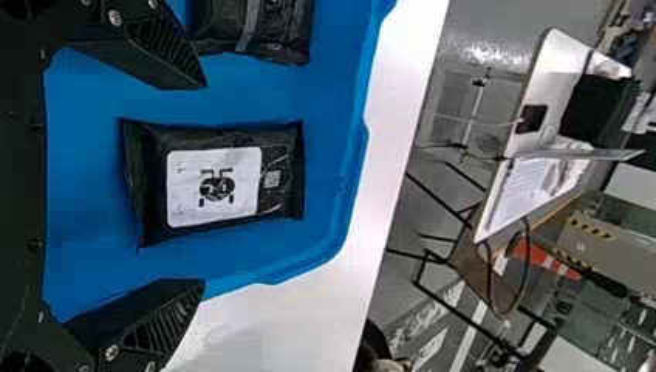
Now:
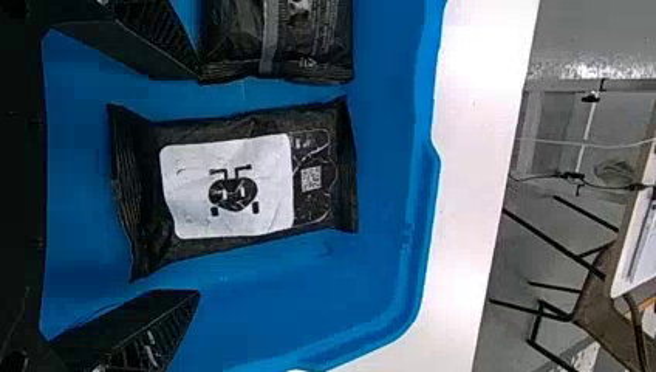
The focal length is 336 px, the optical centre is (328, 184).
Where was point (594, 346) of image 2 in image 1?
[461, 284]
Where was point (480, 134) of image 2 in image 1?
[395, 111]
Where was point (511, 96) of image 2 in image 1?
[419, 83]
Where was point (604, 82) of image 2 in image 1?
[489, 71]
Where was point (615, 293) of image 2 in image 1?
[476, 239]
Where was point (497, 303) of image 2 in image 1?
[394, 252]
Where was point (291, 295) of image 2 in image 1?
[249, 232]
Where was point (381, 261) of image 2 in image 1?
[320, 206]
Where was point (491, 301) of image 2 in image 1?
[389, 251]
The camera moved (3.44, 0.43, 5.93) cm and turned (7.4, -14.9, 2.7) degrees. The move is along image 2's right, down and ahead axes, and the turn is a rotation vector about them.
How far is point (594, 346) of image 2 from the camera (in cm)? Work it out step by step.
Same point in image 1: (461, 284)
Lens distortion: small
With the camera's turn undone = (461, 284) rotated by (-7.4, 14.9, -2.7) degrees = (595, 345)
Parallax in x = 595 - 594 = 1 px, too small to triangulate
Depth ≈ 282.3 cm
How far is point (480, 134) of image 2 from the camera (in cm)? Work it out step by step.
Same point in image 1: (395, 111)
Lens distortion: small
With the camera's turn undone = (395, 111) rotated by (-7.4, 14.9, -2.7) degrees = (488, 146)
Parallax in y = 146 - 134 = 12 px
Pixels from centre = 146 - 184 = -38 px
Depth = (focal length * move down - pixels from centre * move ahead) / parallax = (336 * 0.43 - (-38) * 5.93) / 12 = (144.48 - (-225.34)) / 12 = 369.82 / 12 = 30.8 cm
